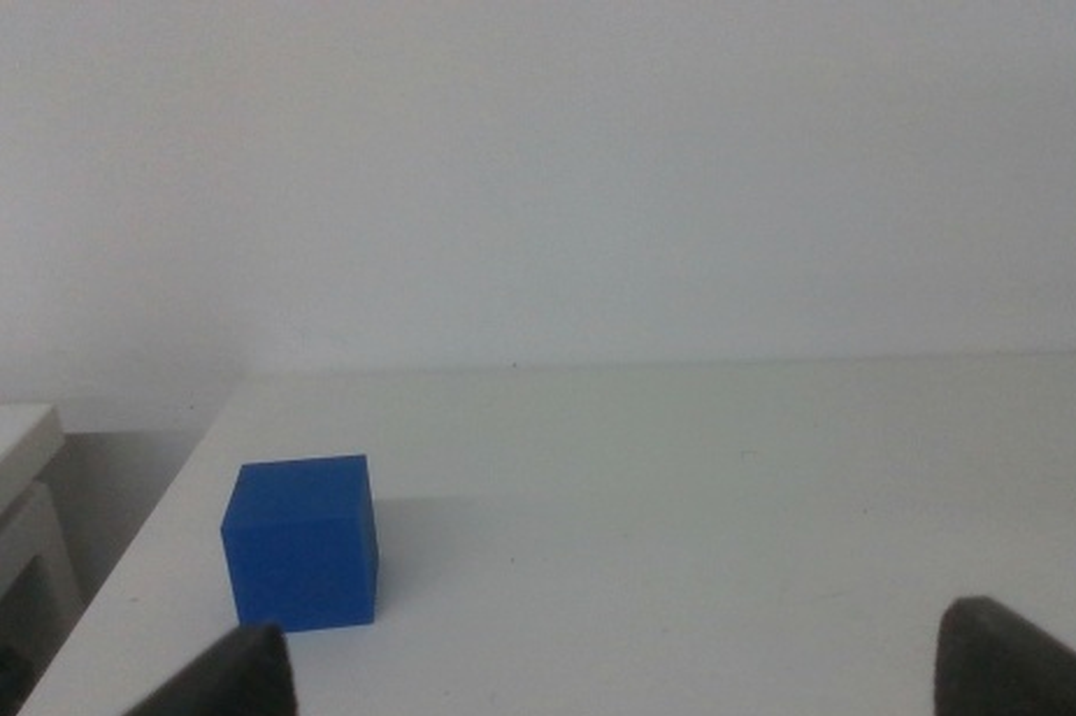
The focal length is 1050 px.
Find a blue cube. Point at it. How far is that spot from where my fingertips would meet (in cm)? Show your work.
Where the fingertips would meet: pixel (634, 676), depth ≈ 11.9 cm
Blue cube: pixel (298, 519), depth ≈ 39.7 cm
Ahead = object depth - fingertip depth = 39.7 - 11.9 = 27.8 cm
Right of the fingertips ≈ -11.8 cm
Down from the fingertips ≈ 0.8 cm
Straight-line distance = √(ahead² + right² + down²) = √(27.8² + (-11.8)² + 0.8²) = 30.2 cm
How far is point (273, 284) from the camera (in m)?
0.636
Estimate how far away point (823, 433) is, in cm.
56.6
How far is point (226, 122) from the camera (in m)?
0.592
